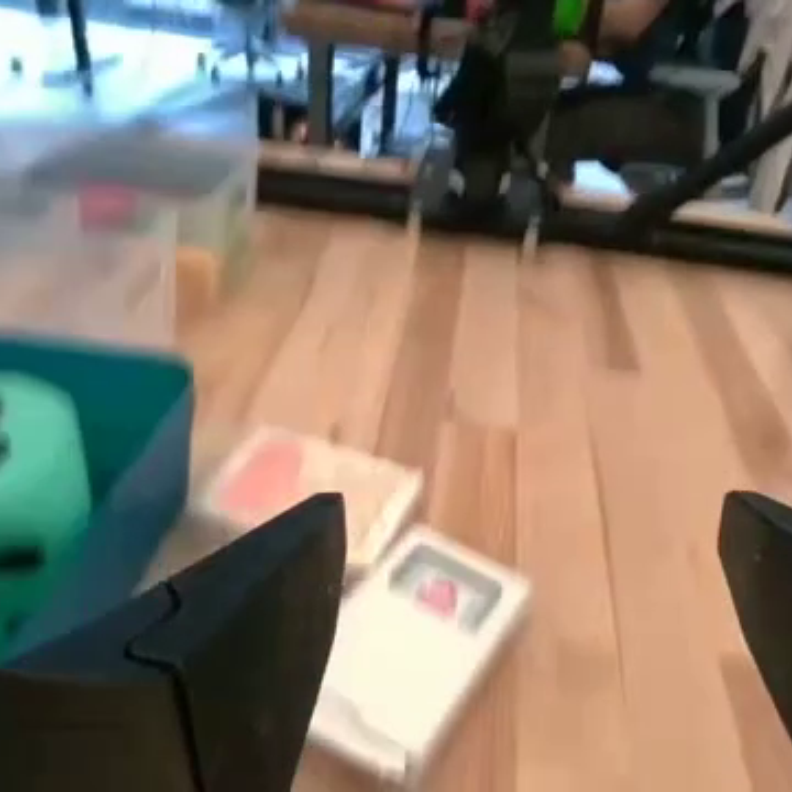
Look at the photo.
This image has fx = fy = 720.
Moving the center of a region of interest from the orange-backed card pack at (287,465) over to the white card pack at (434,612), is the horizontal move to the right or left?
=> Right.
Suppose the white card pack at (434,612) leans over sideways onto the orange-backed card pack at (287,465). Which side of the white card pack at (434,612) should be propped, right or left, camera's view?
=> Left.
